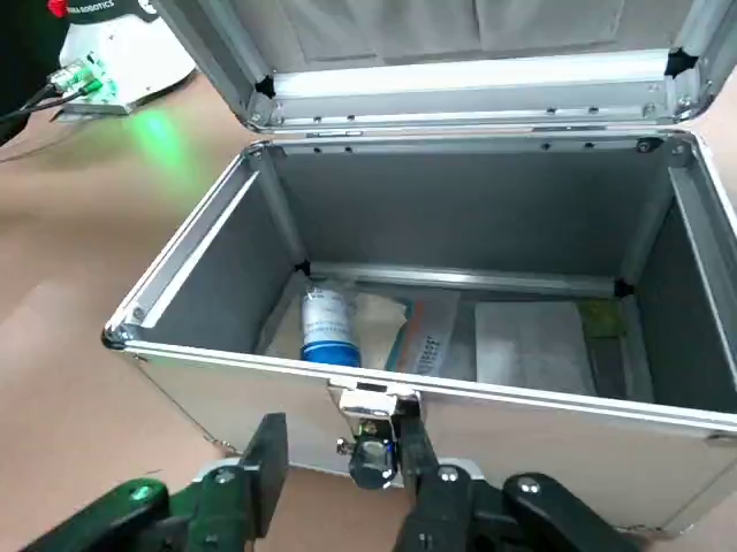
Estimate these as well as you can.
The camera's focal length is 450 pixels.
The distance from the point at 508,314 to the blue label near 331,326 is 11.9 cm.
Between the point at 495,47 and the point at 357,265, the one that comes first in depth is the point at 495,47.
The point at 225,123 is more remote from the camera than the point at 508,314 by 29.4 cm.
